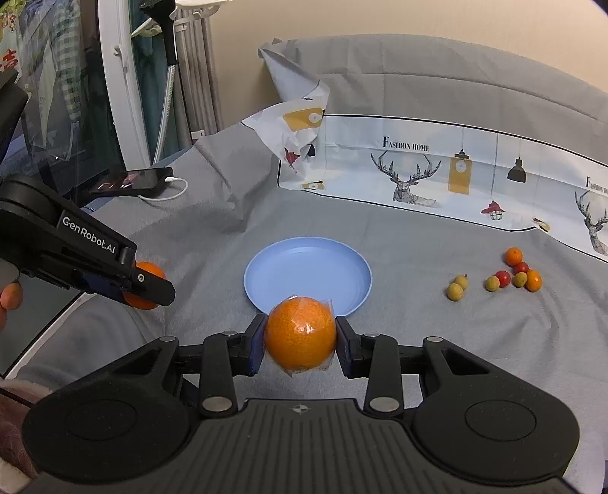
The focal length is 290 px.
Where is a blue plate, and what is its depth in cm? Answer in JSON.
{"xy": [317, 268], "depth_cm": 47.2}
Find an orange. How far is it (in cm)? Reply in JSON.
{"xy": [300, 326], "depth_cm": 11.4}
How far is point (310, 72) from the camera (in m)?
0.69
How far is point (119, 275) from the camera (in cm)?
13.4
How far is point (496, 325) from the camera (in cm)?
35.1
